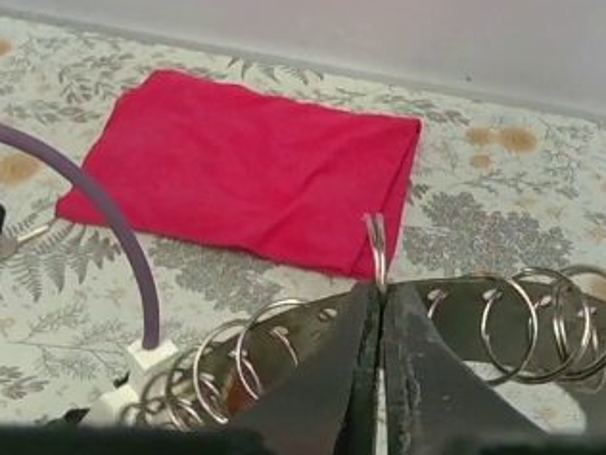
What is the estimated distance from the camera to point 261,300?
0.645 metres

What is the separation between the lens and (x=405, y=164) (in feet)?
2.422

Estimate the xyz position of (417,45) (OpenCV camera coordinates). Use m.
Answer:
(0.128, -0.205, 0.828)

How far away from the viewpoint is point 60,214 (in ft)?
2.336

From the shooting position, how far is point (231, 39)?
35.45 inches

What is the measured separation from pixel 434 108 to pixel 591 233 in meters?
0.226

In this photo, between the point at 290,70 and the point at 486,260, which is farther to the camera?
the point at 290,70

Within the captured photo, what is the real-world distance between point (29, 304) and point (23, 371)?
0.065 meters

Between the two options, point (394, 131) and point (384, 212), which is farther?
point (394, 131)

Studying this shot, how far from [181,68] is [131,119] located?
0.124m

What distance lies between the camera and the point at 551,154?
75.4cm

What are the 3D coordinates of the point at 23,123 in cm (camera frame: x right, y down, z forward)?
(-28.8, -10.9, 81.2)

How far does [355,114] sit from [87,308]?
32.9cm

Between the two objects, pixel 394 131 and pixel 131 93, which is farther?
pixel 131 93

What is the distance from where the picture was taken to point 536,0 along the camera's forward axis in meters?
0.743

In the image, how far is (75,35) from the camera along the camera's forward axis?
3.030 feet

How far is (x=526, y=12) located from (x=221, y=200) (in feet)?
1.213

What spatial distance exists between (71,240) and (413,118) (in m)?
0.352

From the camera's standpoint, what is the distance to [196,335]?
2.051ft

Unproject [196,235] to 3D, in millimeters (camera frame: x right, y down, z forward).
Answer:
(-92, 6, 679)

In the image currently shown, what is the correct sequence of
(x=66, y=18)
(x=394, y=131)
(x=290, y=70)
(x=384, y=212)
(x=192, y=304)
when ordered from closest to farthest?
(x=192, y=304) < (x=384, y=212) < (x=394, y=131) < (x=290, y=70) < (x=66, y=18)

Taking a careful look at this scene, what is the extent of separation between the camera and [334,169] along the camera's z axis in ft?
2.380

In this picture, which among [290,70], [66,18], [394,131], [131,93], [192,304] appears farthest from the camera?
[66,18]
